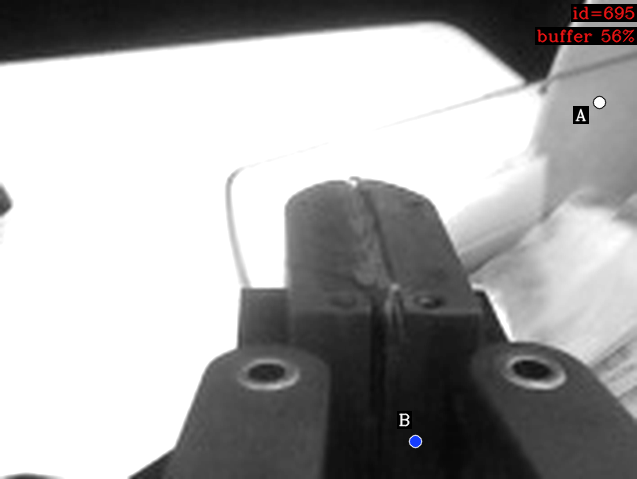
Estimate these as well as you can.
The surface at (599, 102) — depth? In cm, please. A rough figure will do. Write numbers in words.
nineteen centimetres
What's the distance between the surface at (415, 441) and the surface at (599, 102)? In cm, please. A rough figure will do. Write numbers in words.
fourteen centimetres
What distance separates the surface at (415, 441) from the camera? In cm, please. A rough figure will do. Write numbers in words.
eight centimetres
